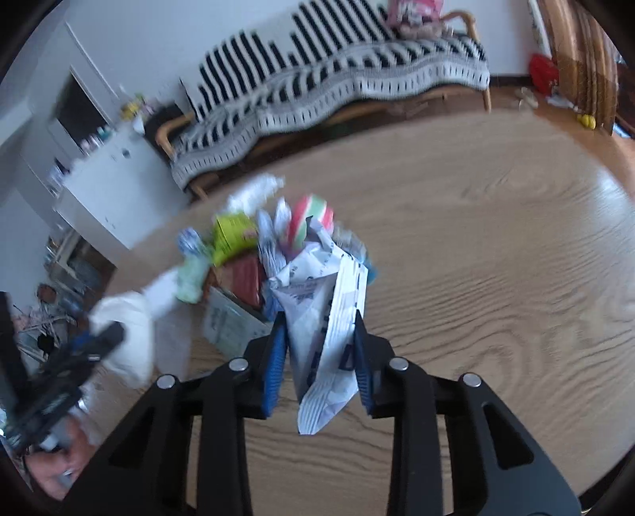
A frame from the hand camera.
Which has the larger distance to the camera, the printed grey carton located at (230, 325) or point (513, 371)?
printed grey carton located at (230, 325)
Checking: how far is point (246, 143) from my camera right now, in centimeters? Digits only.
97.5
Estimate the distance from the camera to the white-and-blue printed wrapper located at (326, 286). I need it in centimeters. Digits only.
11.5
